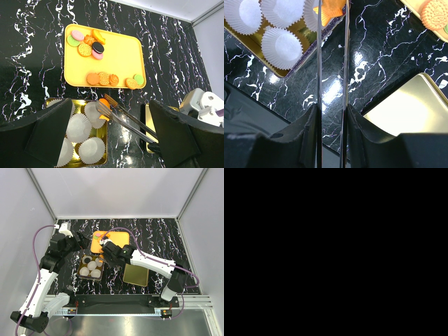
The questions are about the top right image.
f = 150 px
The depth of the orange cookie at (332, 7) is 0.198m.
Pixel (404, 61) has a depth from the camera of 0.283m.
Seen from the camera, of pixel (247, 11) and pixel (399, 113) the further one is pixel (399, 113).
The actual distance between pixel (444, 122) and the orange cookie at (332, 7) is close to 0.312m.
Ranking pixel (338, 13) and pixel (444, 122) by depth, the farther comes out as pixel (444, 122).
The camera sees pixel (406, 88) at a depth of 0.293m.
